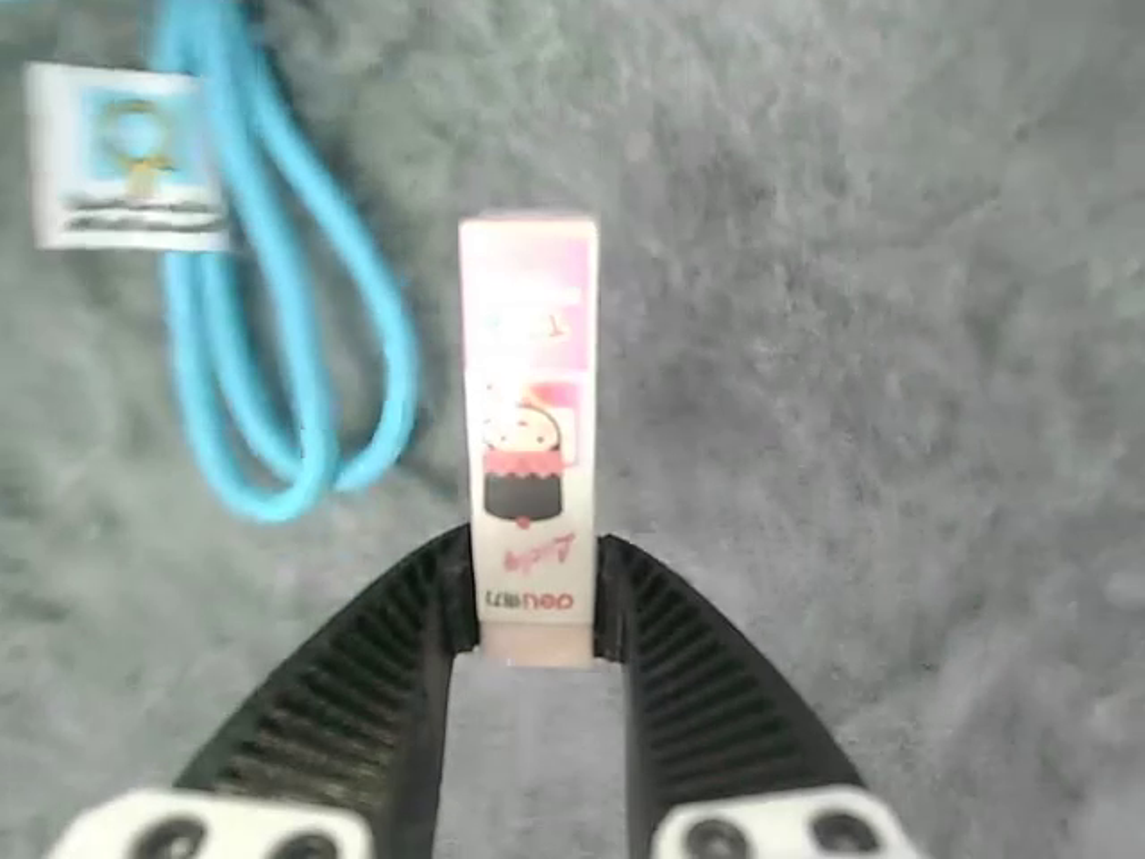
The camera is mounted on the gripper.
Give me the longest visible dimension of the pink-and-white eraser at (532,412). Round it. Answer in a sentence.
It measures roughly 7 cm.
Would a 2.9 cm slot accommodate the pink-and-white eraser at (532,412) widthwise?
yes
